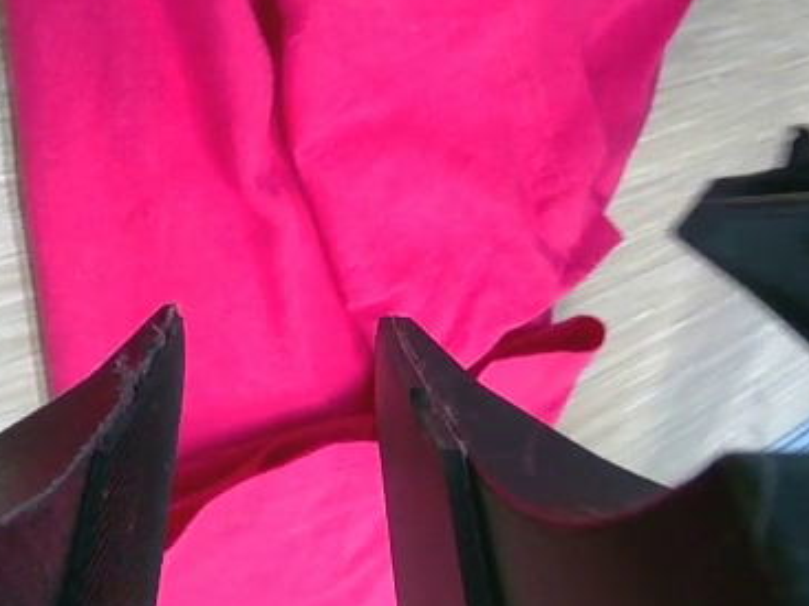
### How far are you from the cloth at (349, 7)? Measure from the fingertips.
Approximately 3.7 inches

